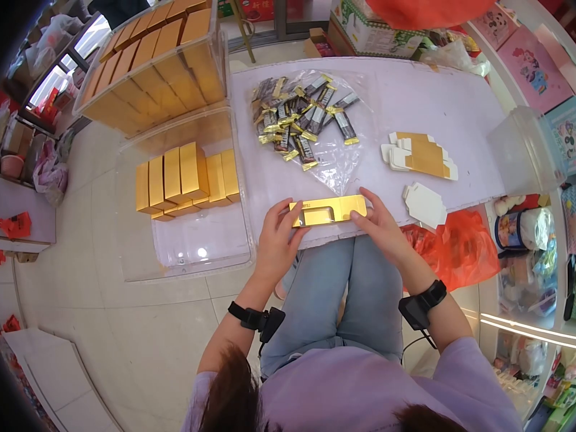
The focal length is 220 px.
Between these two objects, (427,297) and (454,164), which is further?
(454,164)

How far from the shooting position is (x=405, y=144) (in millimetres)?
431

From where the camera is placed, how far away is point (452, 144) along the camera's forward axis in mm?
451

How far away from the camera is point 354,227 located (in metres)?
0.426

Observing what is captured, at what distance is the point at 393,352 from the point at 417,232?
1.676ft

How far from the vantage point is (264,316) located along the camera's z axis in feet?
1.250

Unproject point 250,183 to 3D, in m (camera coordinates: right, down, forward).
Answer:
(-0.076, -0.066, 0.447)

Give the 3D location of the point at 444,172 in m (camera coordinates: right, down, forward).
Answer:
(0.370, -0.105, 0.422)

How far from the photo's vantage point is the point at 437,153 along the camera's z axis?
43.7 centimetres

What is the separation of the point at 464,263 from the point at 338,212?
2.518 ft

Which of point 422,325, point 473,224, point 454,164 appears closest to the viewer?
point 422,325

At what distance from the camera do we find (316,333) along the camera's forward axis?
1.511ft

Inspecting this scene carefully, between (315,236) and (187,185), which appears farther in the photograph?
(315,236)

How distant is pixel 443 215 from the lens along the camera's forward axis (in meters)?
0.418

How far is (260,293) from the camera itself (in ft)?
1.199

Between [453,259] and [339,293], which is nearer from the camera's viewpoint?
[339,293]

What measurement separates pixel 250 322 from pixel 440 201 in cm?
47.4

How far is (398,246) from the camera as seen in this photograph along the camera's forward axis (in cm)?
32.9

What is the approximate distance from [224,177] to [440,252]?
96.6 cm

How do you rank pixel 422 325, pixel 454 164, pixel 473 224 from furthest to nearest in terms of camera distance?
pixel 473 224, pixel 454 164, pixel 422 325

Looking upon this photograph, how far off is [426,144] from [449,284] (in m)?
0.676

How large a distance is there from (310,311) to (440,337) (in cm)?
28.4

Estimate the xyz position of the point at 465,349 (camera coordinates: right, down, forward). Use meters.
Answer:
(0.287, 0.224, 0.224)
